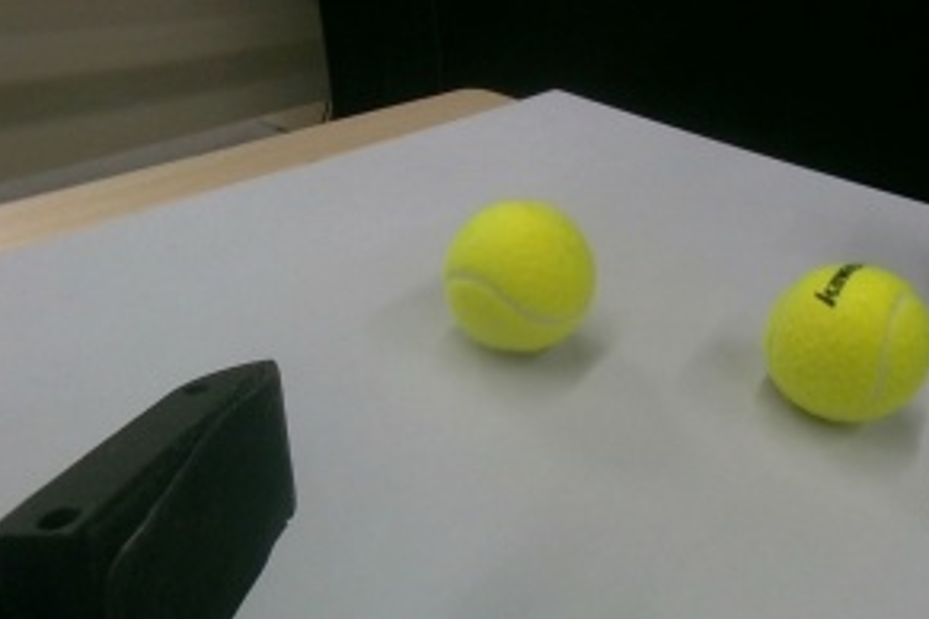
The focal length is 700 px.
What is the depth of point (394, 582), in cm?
21.5
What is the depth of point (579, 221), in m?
0.433
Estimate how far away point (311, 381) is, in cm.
28.6
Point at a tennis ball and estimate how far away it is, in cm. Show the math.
Position in the image: (847, 336)
Edge pixels: (849, 266), (849, 422)
Apparent span = 422 - 266 = 156 px
Physical span ≈ 6.3 cm
Depth = focal length × physical span / apparent span = 700 × 6.3 / 156 = 28.3 cm
